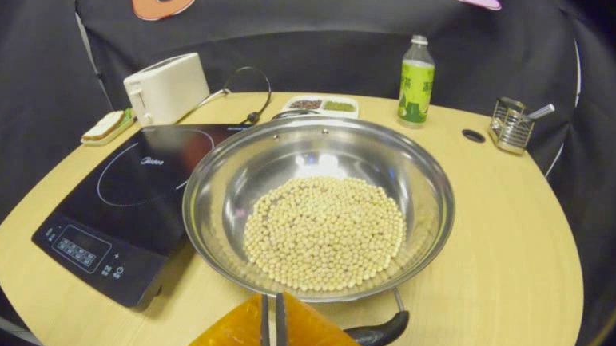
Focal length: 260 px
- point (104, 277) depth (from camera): 6.9 inches
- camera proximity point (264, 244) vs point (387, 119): Point (264, 244)
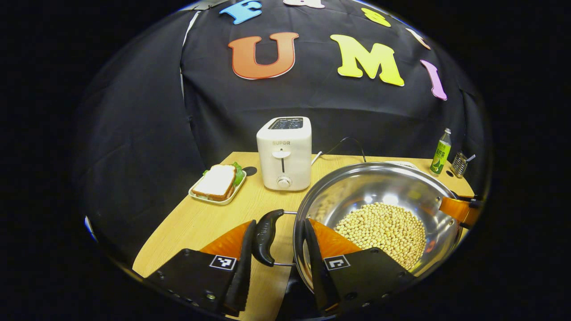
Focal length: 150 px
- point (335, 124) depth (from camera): 21.0 inches
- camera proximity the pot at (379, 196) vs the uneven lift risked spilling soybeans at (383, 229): The uneven lift risked spilling soybeans
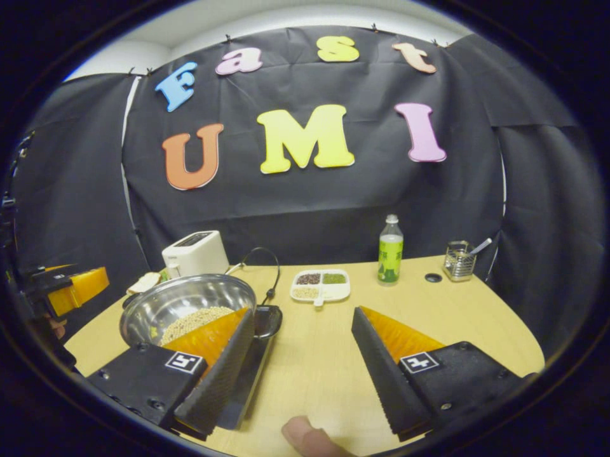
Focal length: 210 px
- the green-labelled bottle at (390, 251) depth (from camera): 19.2 inches
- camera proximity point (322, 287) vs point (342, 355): Point (342, 355)
